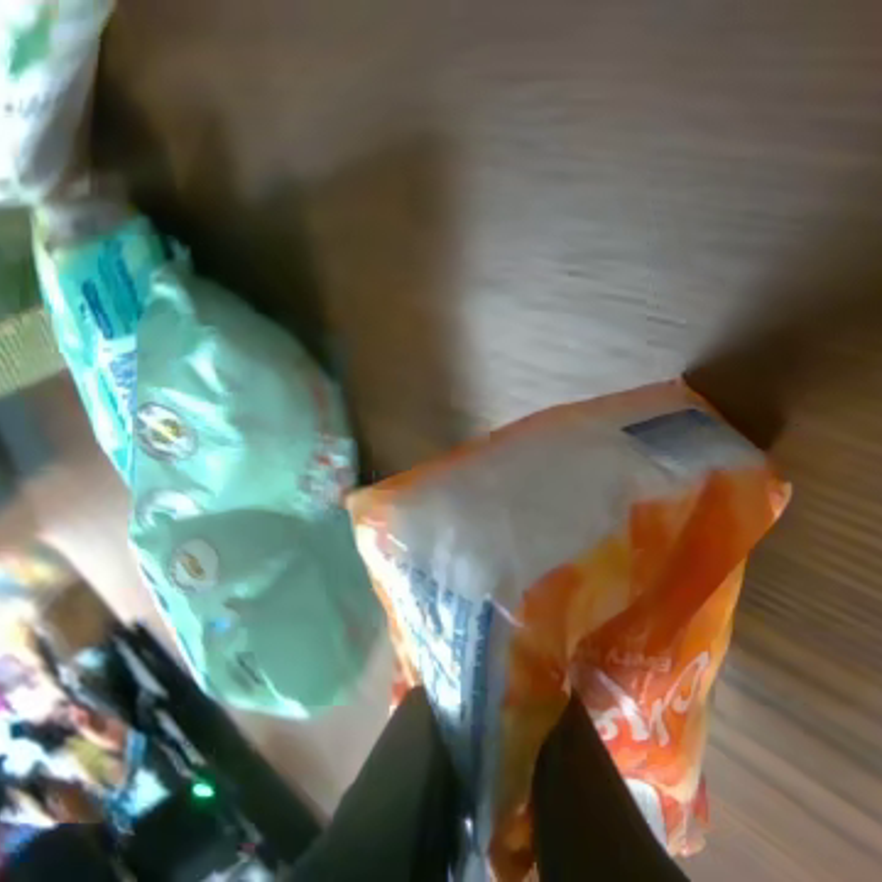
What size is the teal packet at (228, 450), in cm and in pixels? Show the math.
True span ≈ 12.5 cm
Opposite edges: (144, 218), (322, 706)
Span in pixels = √((322 − 144)² + (706 − 218)²) = 519 px
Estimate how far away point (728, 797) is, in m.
0.145
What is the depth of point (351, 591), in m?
0.190
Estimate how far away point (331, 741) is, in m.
0.357
